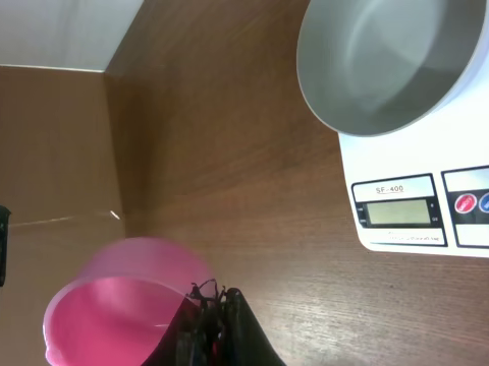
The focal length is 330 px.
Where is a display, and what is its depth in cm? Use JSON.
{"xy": [398, 211], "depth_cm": 26.5}
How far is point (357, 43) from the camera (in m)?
0.25
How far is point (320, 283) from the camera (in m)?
0.36
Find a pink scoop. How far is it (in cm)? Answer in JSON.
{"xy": [119, 320], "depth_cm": 13.6}
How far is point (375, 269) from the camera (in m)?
0.31
